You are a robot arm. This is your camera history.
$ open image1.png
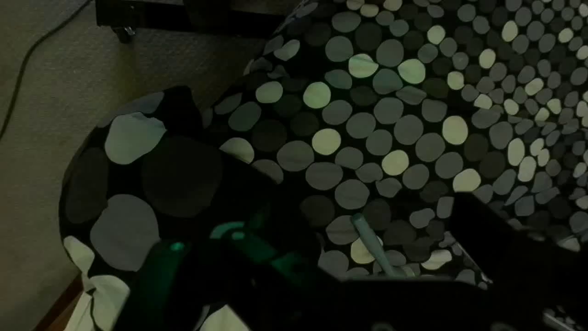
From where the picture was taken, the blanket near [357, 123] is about 53 cm away.
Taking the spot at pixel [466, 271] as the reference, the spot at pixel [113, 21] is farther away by 57 cm.
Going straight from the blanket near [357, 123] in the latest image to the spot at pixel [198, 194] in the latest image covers 26 cm.
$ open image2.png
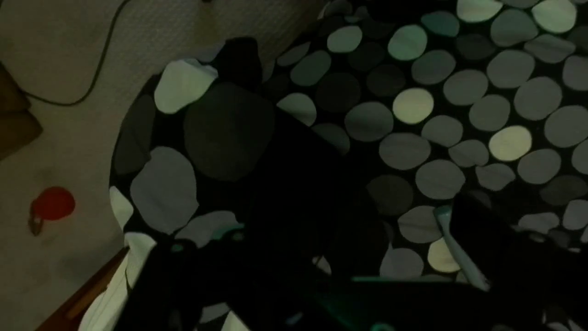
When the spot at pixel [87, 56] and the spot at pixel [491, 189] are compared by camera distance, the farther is the spot at pixel [87, 56].
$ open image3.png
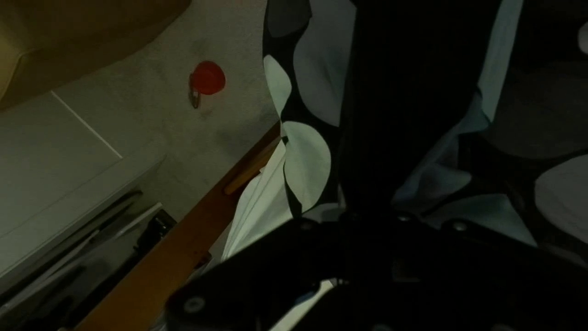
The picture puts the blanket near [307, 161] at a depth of 32 cm.
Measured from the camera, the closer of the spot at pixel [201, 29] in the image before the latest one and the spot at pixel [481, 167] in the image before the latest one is the spot at pixel [481, 167] in the image before the latest one.
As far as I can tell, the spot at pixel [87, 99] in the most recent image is 142 cm from the camera.
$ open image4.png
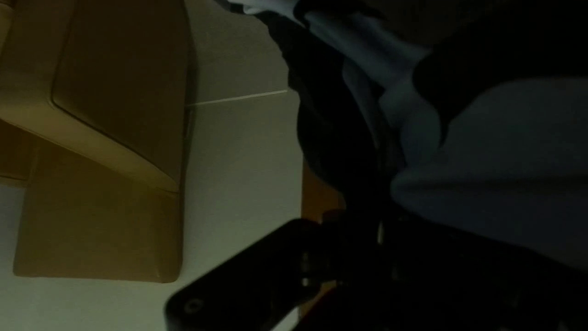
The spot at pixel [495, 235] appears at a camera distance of 11 cm.
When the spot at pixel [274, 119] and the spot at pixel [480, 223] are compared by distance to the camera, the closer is the spot at pixel [480, 223].
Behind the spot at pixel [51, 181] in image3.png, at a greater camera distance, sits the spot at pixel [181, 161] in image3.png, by 36 cm.
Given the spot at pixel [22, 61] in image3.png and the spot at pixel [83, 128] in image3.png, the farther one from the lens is the spot at pixel [83, 128] in image3.png.
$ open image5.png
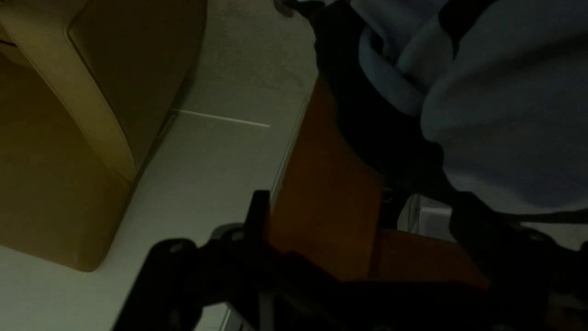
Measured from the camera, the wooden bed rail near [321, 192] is 24 cm away.
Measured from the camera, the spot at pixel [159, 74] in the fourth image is 86 cm away.
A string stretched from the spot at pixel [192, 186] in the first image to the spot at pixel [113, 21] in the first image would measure 94 cm.
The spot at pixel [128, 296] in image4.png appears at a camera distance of 107 cm.
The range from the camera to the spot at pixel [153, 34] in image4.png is 84 cm.
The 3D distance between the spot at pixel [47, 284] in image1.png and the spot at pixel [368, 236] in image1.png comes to 130 cm.
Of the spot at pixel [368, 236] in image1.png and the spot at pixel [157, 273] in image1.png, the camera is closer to the spot at pixel [157, 273] in image1.png.
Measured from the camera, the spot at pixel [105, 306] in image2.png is 57 cm away.
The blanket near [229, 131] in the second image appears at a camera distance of 40 cm.
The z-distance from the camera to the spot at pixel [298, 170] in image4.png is 111 cm.
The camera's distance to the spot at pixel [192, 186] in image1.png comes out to 48 cm.
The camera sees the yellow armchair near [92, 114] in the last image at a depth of 74 cm.
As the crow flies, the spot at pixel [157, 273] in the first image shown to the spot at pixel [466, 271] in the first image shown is 57 cm.
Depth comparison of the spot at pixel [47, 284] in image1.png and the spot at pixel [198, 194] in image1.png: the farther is the spot at pixel [47, 284] in image1.png.
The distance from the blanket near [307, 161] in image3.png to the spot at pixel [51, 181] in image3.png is 126 cm.
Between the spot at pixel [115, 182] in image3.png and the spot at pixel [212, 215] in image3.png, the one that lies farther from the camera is the spot at pixel [115, 182] in image3.png.
